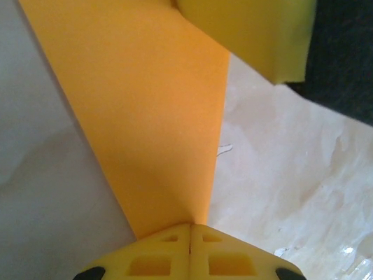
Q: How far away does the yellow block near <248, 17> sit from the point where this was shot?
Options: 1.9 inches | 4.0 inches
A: 1.9 inches
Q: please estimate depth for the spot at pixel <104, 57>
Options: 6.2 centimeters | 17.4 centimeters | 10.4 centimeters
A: 6.2 centimeters
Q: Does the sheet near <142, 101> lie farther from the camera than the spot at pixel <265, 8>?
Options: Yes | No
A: Yes
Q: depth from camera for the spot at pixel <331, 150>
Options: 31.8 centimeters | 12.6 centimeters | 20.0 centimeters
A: 12.6 centimeters
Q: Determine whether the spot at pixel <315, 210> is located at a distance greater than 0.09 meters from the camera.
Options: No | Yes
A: Yes
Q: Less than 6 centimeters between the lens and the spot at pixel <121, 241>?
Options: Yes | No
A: No
